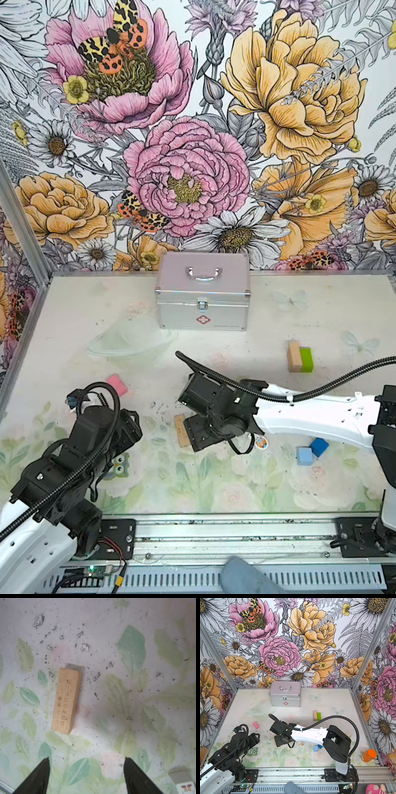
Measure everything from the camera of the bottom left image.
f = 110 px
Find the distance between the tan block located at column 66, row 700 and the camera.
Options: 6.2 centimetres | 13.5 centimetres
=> 13.5 centimetres
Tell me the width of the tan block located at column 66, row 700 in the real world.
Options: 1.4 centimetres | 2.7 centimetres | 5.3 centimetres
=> 2.7 centimetres
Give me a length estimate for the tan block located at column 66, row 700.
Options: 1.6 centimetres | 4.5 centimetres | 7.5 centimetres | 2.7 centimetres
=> 7.5 centimetres
